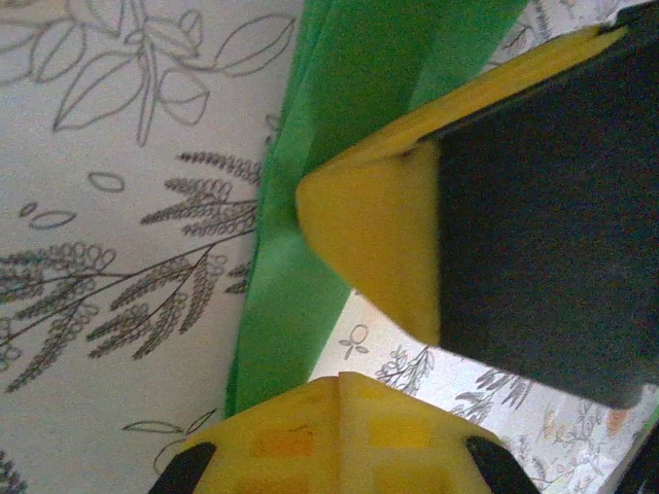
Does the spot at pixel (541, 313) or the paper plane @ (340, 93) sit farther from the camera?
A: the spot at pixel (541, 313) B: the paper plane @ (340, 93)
B
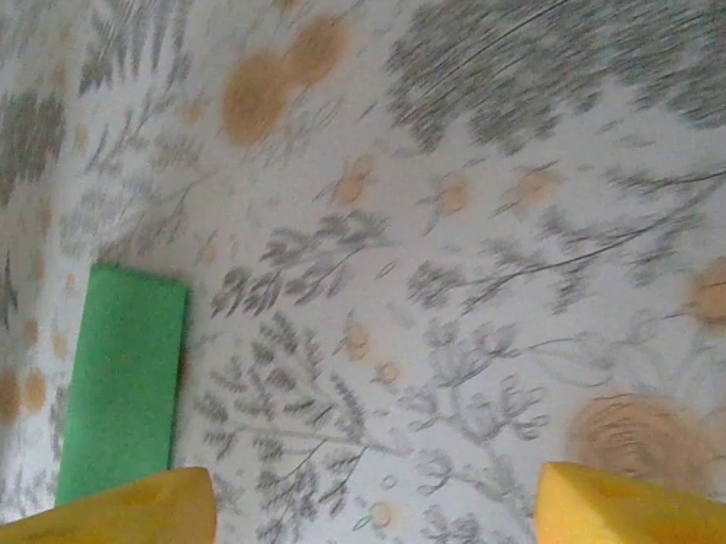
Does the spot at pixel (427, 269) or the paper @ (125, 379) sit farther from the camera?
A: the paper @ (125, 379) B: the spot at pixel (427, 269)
A
